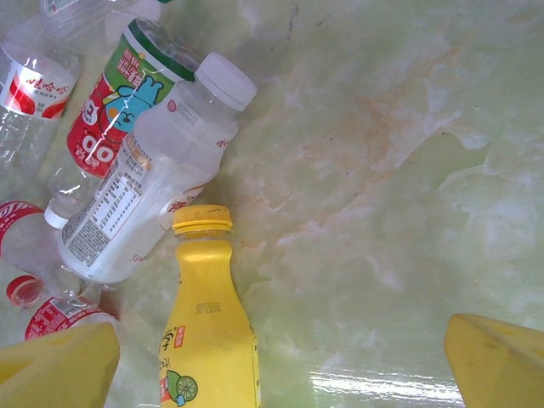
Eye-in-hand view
Do you think the yellow cap at (191, 218) is too wide for the gripper fingers if they open to 3.7 cm? Yes or no? Answer: No
To get to the yellow cap at (191, 218), does the yellow bottle at (208, 363) need to travel up or down in the frame? Answer: Up
